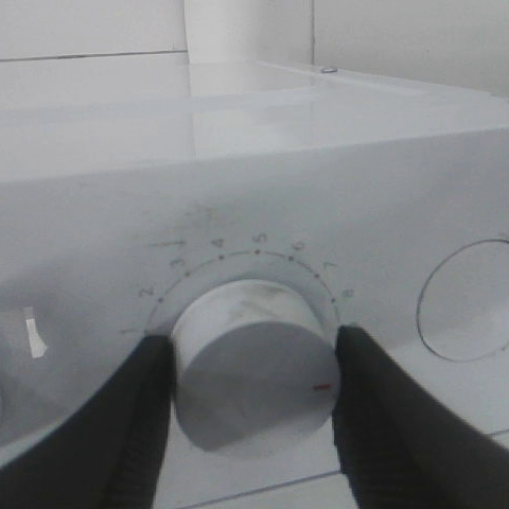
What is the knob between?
Two dark gripper fingers

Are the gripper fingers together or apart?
Apart

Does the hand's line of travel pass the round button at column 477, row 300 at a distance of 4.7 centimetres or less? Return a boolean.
False

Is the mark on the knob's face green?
No, the mark on the knob's face is red.

